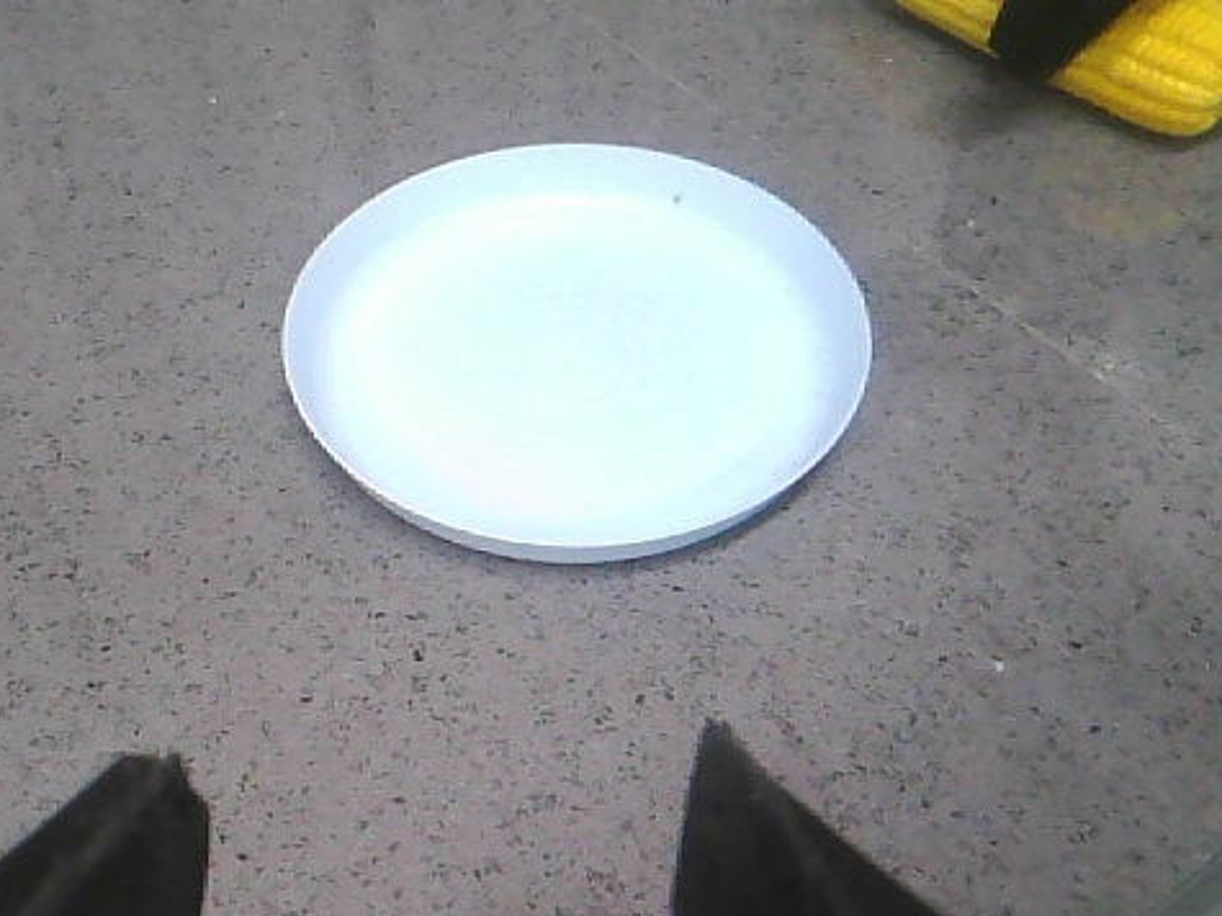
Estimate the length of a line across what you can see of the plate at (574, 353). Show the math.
Physical span ~ 18.3 cm
Opposite edges: (284, 353), (870, 353)
Span in the image = 870 - 284 = 586 px
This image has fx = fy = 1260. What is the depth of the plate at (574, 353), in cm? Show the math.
Distance from the camera = focal length * physical span / span in the image = 1260 * 18.3 / 586 = 39.3 cm
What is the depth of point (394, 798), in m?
0.32
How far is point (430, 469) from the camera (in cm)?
38.6
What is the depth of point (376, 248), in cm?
43.9
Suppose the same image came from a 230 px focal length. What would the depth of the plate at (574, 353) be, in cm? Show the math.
Distance from the camera = focal length * physical span / span in the image = 230 * 18.3 / 586 = 7.2 cm
